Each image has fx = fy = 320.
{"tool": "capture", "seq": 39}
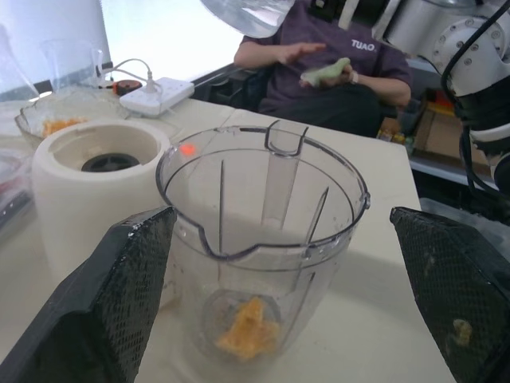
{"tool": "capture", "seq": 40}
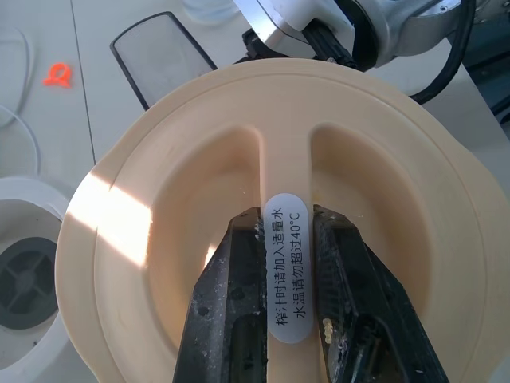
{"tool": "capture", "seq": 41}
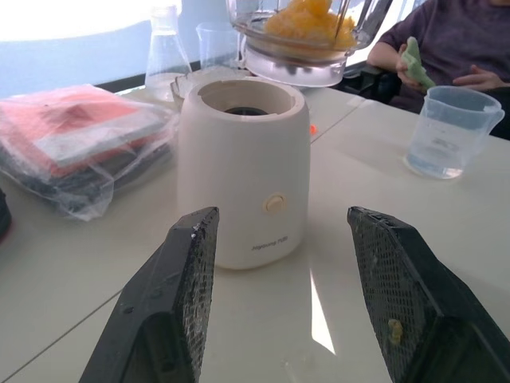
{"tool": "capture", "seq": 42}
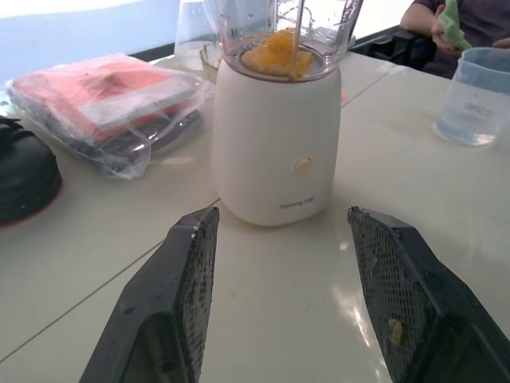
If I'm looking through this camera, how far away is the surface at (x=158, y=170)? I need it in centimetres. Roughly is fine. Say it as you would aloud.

Forty-one centimetres

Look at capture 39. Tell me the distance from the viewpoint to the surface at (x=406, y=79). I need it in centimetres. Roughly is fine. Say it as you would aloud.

One hundred centimetres

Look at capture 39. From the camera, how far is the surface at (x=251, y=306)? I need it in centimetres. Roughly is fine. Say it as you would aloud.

Nineteen centimetres

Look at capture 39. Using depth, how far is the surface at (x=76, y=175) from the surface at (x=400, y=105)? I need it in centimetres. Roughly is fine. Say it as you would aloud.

One hundred one centimetres

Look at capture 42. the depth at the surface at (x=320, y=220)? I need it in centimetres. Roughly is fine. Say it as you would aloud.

Thirty-four centimetres

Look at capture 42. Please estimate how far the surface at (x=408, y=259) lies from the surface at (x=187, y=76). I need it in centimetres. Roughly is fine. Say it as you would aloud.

Forty-four centimetres

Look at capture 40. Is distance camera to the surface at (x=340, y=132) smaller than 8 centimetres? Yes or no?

No

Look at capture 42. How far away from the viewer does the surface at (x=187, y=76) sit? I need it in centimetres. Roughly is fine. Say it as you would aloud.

Forty-five centimetres

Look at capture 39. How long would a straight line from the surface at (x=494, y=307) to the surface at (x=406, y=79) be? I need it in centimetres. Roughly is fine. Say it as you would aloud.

One hundred eleven centimetres

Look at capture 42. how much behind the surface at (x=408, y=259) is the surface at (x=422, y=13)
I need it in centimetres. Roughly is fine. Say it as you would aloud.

Eighty-seven centimetres

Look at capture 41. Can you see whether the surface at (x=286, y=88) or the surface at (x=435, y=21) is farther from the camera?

The surface at (x=435, y=21)

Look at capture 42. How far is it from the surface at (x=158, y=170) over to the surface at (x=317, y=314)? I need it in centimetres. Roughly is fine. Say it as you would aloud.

Twenty-six centimetres

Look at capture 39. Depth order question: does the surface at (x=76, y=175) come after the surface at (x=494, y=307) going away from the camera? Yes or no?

Yes

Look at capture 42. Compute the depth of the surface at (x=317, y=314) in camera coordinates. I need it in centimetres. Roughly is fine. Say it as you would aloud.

Twenty-six centimetres

